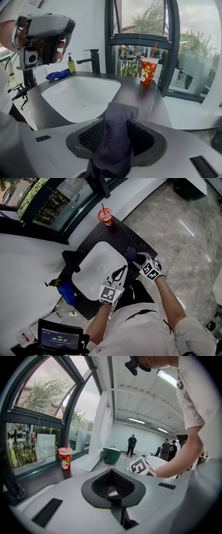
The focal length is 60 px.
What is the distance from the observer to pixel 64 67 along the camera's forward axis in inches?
32.31

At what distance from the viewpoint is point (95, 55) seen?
14.86 inches

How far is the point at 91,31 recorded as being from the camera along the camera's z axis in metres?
0.450

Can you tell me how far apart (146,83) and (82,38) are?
2.308 feet

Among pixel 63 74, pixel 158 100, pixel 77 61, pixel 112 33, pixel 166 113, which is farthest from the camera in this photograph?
pixel 112 33

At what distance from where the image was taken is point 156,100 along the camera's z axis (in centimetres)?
19.8

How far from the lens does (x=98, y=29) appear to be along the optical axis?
1.624 ft

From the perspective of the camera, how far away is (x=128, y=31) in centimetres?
60.5

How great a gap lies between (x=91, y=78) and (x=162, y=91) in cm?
83.2

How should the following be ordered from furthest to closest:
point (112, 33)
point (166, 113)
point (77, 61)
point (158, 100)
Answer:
point (112, 33) → point (77, 61) → point (158, 100) → point (166, 113)

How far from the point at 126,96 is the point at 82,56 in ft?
2.114

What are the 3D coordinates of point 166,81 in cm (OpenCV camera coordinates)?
(64.9, -9.1, 59.3)

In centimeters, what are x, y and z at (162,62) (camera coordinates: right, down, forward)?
(67.9, -35.1, 66.2)

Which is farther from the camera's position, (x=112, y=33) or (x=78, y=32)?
(x=112, y=33)

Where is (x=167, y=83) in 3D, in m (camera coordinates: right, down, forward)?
(0.673, -0.067, 0.595)

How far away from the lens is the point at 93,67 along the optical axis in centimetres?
42.5

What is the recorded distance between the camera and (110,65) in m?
0.866

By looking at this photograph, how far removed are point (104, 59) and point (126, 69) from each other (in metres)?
0.445

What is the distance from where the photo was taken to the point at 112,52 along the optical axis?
0.824 metres

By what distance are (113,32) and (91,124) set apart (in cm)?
89.3

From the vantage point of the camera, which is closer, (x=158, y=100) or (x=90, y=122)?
(x=90, y=122)

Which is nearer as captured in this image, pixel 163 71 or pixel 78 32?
pixel 78 32

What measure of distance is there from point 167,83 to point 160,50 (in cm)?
42.4
